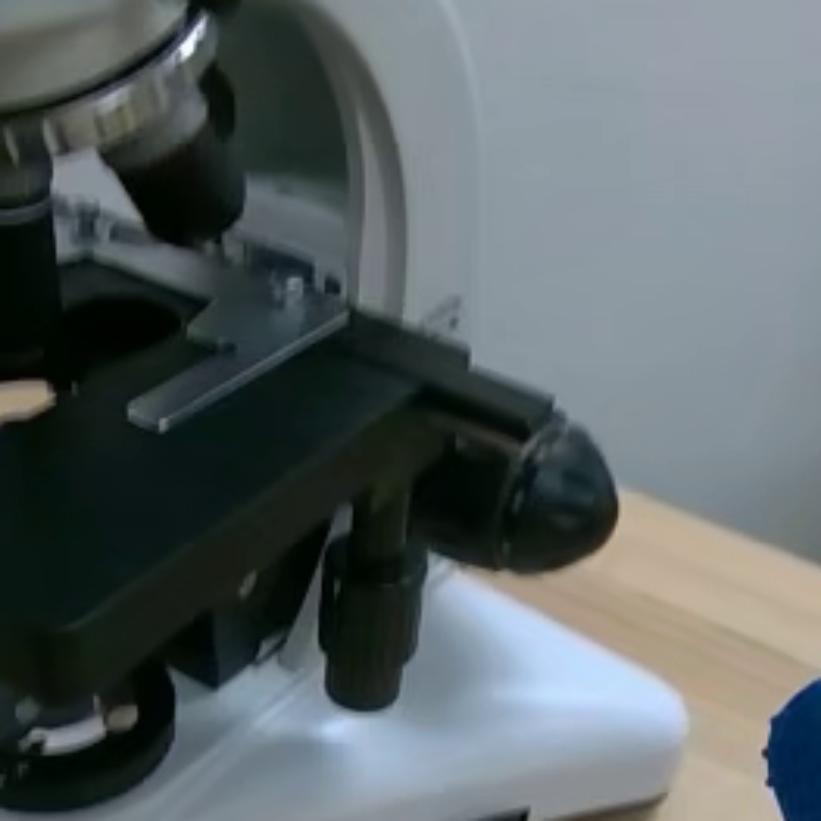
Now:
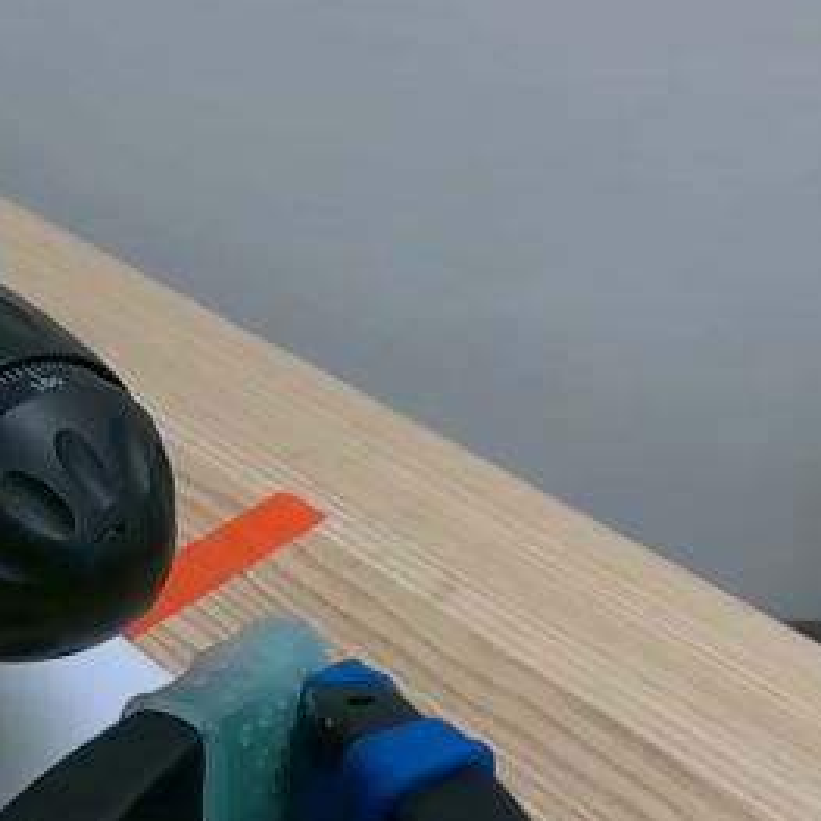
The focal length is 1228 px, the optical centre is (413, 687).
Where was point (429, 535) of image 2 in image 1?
hidden
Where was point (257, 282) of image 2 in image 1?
hidden
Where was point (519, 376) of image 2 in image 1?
hidden
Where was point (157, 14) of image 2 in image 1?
hidden
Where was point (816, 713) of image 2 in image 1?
out of view
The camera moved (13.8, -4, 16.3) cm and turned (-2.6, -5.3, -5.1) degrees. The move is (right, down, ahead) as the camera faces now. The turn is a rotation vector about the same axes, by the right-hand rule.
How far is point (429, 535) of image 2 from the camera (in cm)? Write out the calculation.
Same point in image 1: hidden, so can't triangulate
Depth by eye ≈ 40.8 cm
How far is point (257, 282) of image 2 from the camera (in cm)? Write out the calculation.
Same point in image 1: hidden, so can't triangulate
Depth by eye ≈ 104.9 cm
